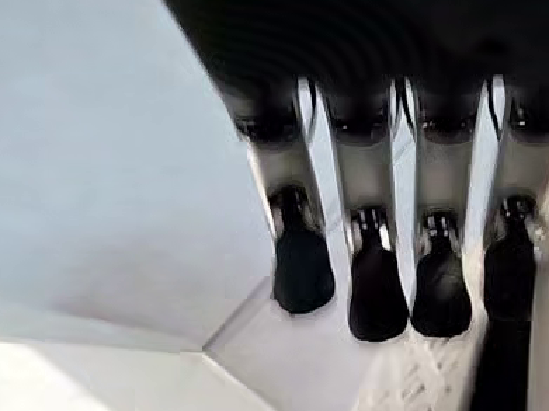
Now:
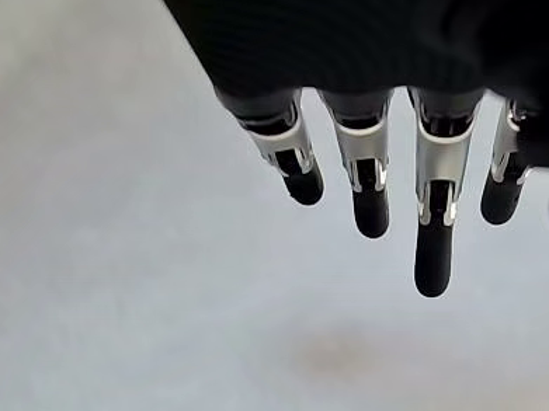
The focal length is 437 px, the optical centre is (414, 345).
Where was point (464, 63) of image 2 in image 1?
on the gripper
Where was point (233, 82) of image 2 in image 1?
on the gripper
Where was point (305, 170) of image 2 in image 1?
on the gripper
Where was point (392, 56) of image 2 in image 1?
on the gripper
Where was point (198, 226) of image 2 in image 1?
out of view
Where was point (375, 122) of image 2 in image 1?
on the gripper
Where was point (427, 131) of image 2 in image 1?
on the gripper
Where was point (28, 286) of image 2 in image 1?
out of view
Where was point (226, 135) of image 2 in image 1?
out of view
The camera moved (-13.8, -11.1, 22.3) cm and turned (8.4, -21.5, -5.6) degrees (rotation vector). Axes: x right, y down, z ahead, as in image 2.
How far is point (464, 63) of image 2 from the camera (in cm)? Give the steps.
Same point in image 1: it moves with the camera, so can't triangulate
Depth by eye ~ 6.6 cm
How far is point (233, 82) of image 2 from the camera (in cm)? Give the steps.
Same point in image 1: it moves with the camera, so can't triangulate
Depth by eye ~ 7.5 cm
